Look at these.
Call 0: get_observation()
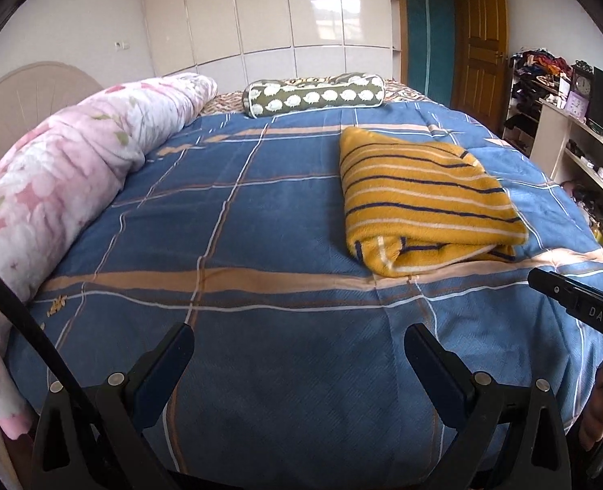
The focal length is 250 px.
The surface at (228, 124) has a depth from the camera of 61.5cm.
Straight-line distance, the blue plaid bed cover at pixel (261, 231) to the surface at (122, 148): 36.7cm.
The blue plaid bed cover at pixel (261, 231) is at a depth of 28.9cm.
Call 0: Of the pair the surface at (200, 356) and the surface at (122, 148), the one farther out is the surface at (122, 148).
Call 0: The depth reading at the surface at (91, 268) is 26.7cm.
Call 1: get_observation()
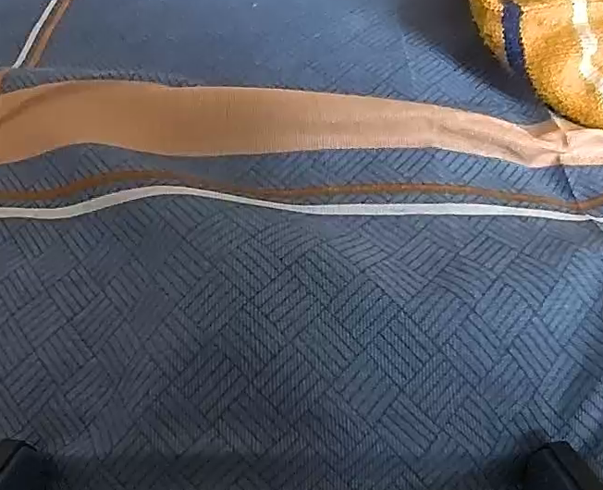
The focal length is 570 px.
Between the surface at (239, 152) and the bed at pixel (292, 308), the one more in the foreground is the bed at pixel (292, 308).
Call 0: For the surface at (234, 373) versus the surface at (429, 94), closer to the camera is the surface at (234, 373).
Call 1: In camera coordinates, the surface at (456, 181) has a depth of 13.6cm.
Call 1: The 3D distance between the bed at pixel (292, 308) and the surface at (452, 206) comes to 4.6cm.
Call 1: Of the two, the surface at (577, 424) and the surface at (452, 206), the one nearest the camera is the surface at (577, 424).
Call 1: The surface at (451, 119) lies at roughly 15.0cm from the camera.
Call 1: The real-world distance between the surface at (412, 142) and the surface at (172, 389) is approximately 8.6cm.
